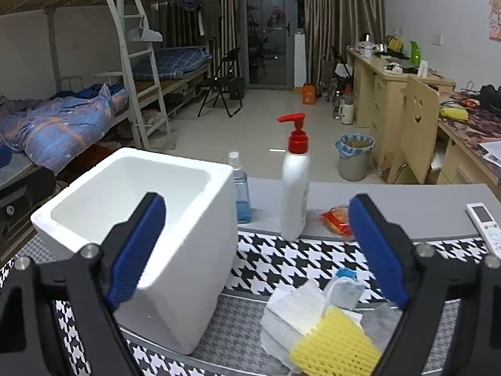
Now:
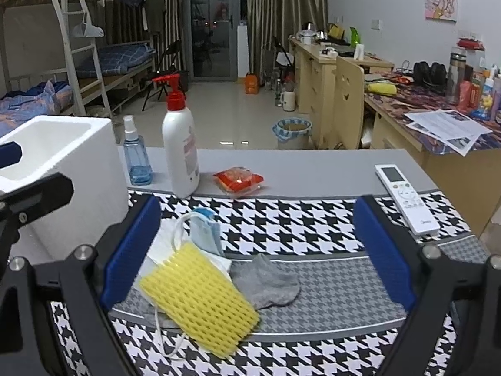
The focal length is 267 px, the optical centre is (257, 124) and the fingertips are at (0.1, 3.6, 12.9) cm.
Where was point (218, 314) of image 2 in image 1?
[359, 370]
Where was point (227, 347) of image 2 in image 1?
out of view
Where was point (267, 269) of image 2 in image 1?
[392, 319]
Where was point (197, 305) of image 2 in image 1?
[344, 366]
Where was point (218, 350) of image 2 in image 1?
out of view
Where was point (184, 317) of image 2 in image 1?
out of view
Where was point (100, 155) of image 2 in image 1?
[222, 208]
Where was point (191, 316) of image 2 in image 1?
out of view
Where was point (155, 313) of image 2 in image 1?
[289, 373]
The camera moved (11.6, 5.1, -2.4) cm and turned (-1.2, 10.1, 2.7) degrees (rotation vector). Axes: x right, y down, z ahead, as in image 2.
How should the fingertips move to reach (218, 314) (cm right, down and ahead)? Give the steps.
Match in image 1: (359, 370)
Lens distortion: too large to triangulate
Depth ~ 20.3 cm
Right of the camera ~ -3.6 cm
Down from the camera ~ 18.0 cm
From the fingertips = (right, down, depth) - fingertips = (-3.6, 18.0, 20.3) - (0.1, 3.6, 12.9) = (-3.7, 14.4, 7.4) cm
If I closed now, would that point be between the fingertips? no
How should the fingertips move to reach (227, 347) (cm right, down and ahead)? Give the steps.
Match in image 1: out of view, so can't triangulate
Depth ~ 18.6 cm
Right of the camera ~ -2.8 cm
Down from the camera ~ 21.2 cm
From the fingertips = (right, down, depth) - fingertips = (-2.8, 21.2, 18.6) - (0.1, 3.6, 12.9) = (-2.9, 17.6, 5.7) cm
If I closed now, would that point be between the fingertips? no
